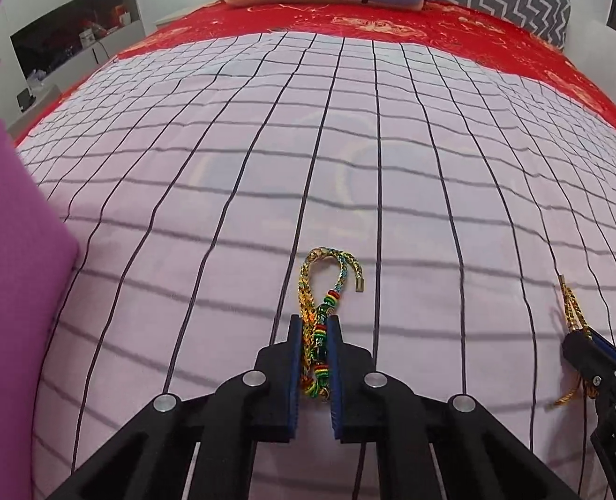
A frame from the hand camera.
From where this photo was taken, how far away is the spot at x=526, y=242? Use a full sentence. From the viewpoint of this photo, the spot at x=526, y=242 is 15.4 centimetres away.
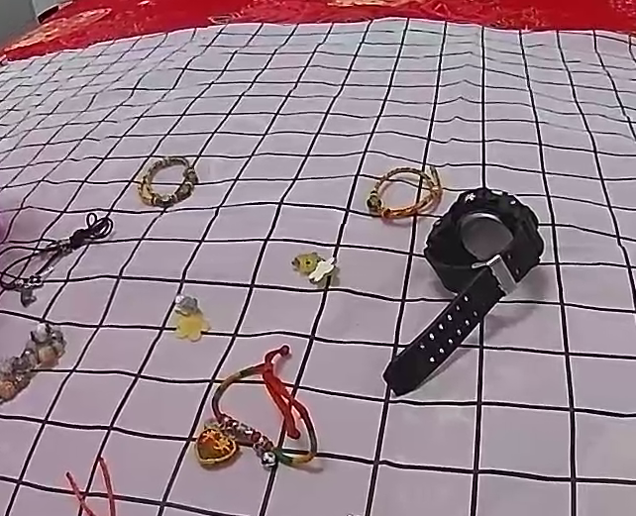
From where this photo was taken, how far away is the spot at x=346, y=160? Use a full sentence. From the viewpoint of this photo, the spot at x=346, y=160 is 47.6 centimetres away.
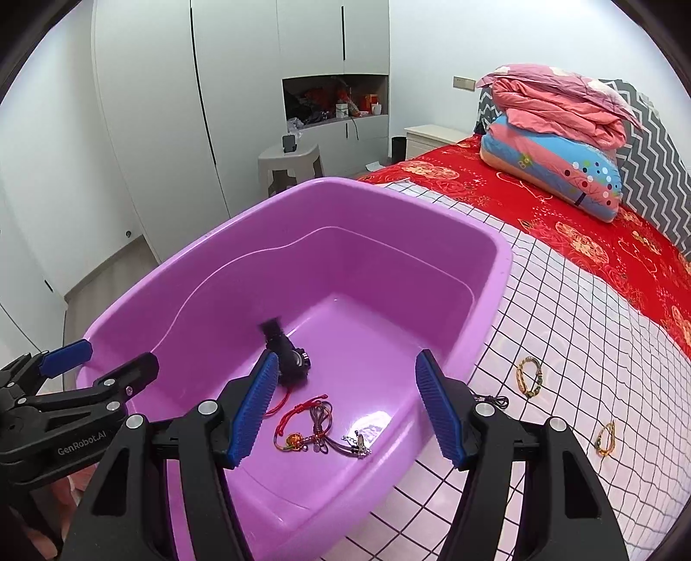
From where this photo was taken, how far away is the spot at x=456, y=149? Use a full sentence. From the viewpoint of this photo, the spot at x=456, y=149 is 104.9 centimetres away.
